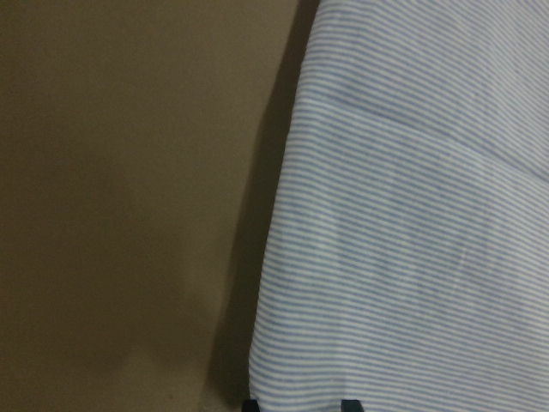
(1) Please tell me the depth of the surface at 421,70 as seen from the camera. I need it in meters. Answer in JSON.
Solution: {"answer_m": 0.159}
(2) For the log: distance between the surface at 69,264 and the surface at 135,335? I need it in meters. Answer in JSON.
Solution: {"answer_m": 0.033}
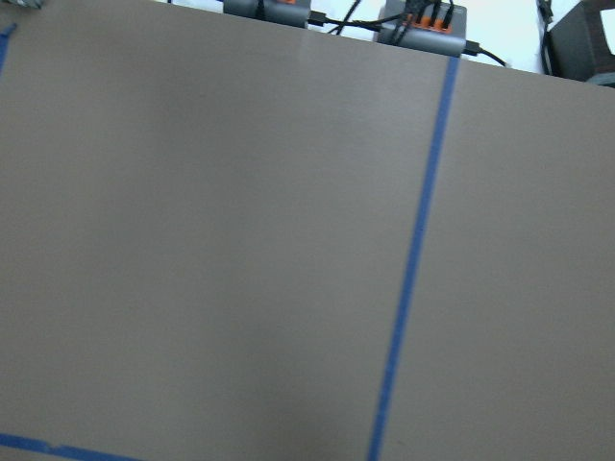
(3) Please tell me the depth of the surface at 84,98 as seen from the camera. I need it in meters. Answer in JSON.
Solution: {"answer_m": 0.392}
(4) For the log: distance between the surface at 301,362 and the surface at 168,155? I need it in meters. Answer in JSON.
Solution: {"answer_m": 0.213}
